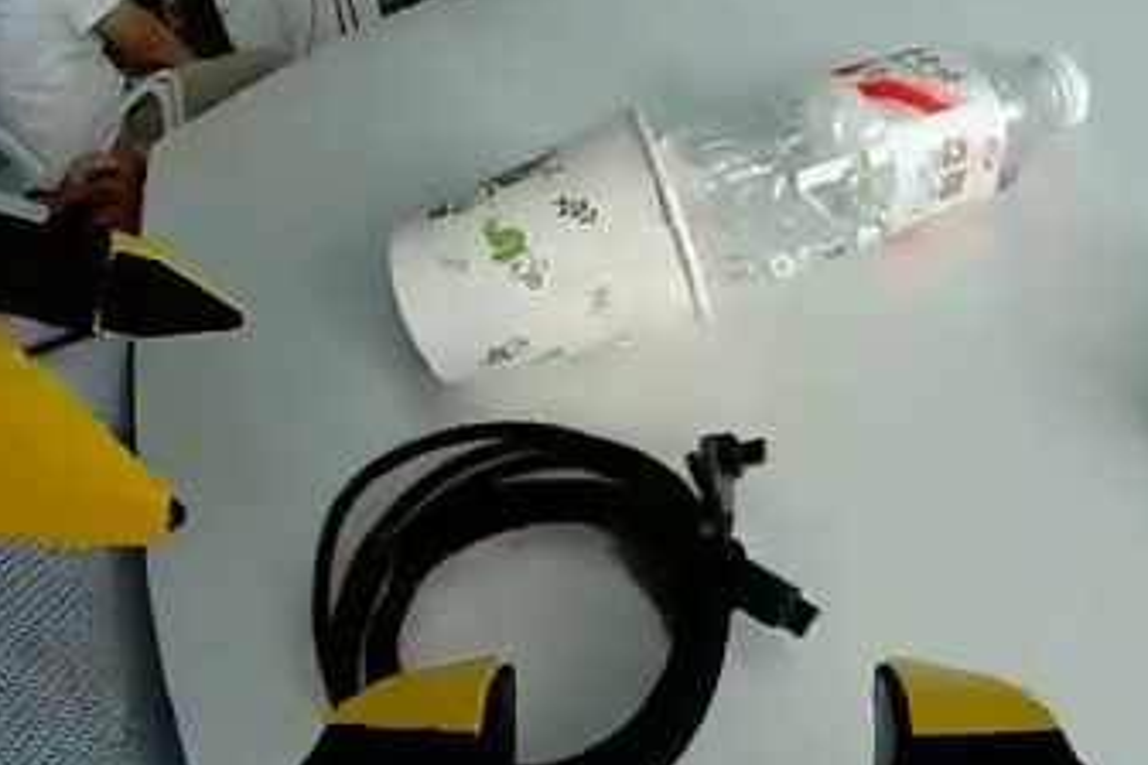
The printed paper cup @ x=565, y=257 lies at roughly 18.8 centimeters from the camera.
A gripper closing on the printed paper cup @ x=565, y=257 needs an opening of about 5.5 centimeters.
